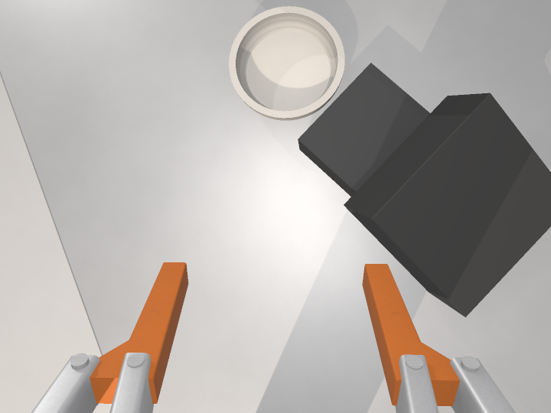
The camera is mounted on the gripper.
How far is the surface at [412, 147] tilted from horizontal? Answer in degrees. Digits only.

65

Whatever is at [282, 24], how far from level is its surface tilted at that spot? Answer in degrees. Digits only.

67

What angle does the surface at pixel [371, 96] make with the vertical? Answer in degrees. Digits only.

90

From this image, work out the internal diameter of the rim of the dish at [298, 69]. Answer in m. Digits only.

0.068

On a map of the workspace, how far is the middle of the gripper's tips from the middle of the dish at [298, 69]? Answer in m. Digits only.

0.136

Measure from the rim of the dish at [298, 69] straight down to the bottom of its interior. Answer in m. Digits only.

0.016

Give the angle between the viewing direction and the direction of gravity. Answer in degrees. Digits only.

8

